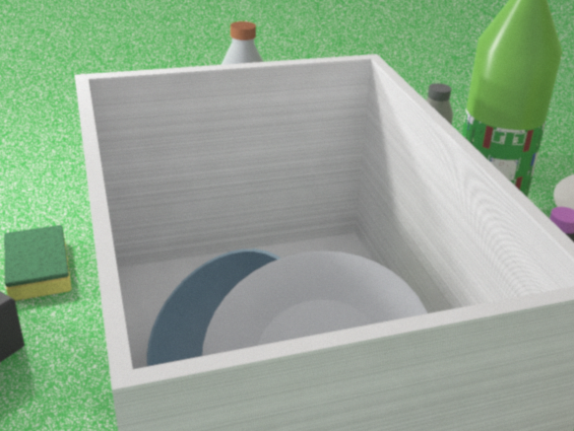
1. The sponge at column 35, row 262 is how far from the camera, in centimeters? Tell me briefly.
From the lens, the sponge at column 35, row 262 is about 75.8cm away.
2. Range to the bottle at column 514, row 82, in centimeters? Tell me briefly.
In this image, the depth of the bottle at column 514, row 82 is roughly 72.9cm.
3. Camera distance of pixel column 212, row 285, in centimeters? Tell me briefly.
From the lens, pixel column 212, row 285 is about 68.1cm away.
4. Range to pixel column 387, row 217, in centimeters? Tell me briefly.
The distance from the camera to pixel column 387, row 217 is 75.1cm.
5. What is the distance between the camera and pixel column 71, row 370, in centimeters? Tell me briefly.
Pixel column 71, row 370 lies at roughly 66.7cm from the camera.
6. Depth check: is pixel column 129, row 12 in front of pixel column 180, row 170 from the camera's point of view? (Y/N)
N
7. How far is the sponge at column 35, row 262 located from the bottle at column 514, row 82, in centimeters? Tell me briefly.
Straight-line distance, the sponge at column 35, row 262 to the bottle at column 514, row 82: 52.5cm.
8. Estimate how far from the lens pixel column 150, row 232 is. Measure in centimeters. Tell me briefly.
Pixel column 150, row 232 appears at a camera distance of 77.7cm.
